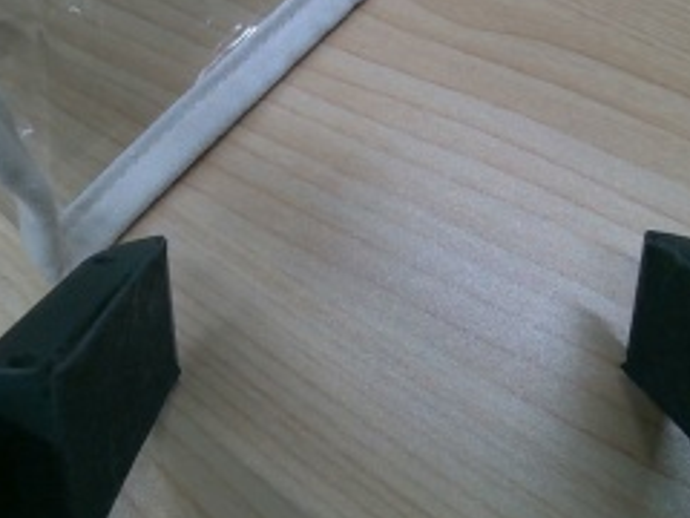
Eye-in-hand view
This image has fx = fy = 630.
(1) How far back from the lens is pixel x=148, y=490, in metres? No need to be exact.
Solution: approx. 0.10 metres
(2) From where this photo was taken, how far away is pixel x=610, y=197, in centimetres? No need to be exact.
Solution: approx. 12 centimetres
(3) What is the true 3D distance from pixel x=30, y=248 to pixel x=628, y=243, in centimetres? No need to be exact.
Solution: approx. 11 centimetres
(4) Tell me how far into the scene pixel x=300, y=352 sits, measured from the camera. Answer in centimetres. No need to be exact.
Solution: approx. 11 centimetres
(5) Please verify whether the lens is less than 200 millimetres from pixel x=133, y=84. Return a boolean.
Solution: true
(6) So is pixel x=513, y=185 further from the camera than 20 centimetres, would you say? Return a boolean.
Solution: false
